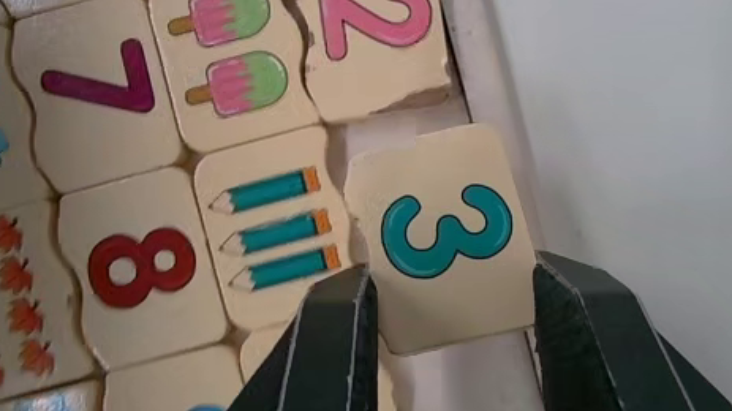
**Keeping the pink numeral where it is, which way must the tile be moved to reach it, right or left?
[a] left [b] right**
b

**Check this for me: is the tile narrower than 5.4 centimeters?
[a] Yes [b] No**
a

